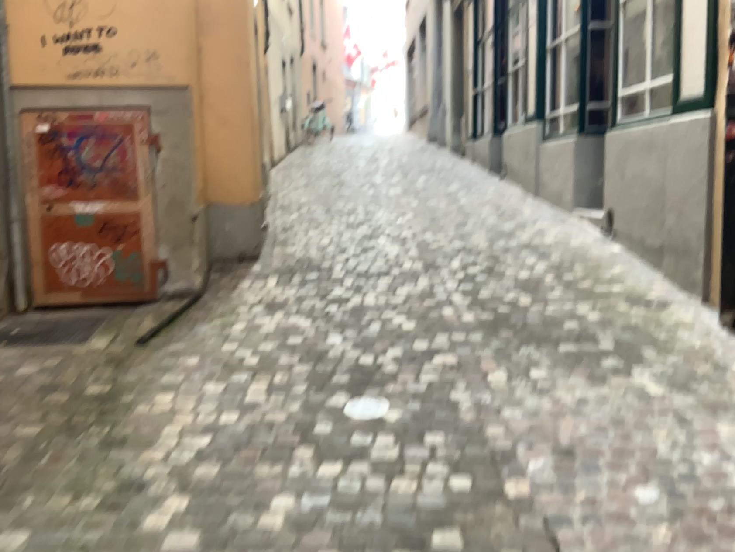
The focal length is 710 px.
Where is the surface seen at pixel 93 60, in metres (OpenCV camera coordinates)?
(-1.79, -1.40, 4.60)

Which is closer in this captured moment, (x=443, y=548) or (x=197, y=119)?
(x=443, y=548)

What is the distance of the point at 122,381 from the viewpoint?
10.9 feet

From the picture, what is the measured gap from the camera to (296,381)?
11.0ft

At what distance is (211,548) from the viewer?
7.02ft

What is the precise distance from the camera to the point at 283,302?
4.59 m

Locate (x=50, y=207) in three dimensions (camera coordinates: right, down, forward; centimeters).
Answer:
(-209, -45, 468)

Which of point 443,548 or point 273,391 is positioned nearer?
point 443,548

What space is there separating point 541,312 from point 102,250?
292 centimetres

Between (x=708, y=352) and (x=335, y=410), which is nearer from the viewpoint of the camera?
(x=335, y=410)

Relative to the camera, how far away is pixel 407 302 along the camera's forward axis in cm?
454

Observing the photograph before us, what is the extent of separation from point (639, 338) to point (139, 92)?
3.49m

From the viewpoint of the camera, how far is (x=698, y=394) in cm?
319

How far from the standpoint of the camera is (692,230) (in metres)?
4.32

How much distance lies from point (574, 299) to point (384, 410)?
197cm

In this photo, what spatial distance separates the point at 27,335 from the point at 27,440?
144 centimetres

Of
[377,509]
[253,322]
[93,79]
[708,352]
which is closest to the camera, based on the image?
[377,509]

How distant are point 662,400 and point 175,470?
2085 mm

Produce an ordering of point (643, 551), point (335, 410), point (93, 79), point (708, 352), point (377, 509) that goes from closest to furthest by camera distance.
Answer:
point (643, 551)
point (377, 509)
point (335, 410)
point (708, 352)
point (93, 79)

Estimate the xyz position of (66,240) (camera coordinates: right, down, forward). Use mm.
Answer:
(-2007, -237, 4737)

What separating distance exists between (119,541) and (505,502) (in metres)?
1.25

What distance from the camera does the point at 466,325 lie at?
4138 mm

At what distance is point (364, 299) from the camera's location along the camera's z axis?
15.1ft
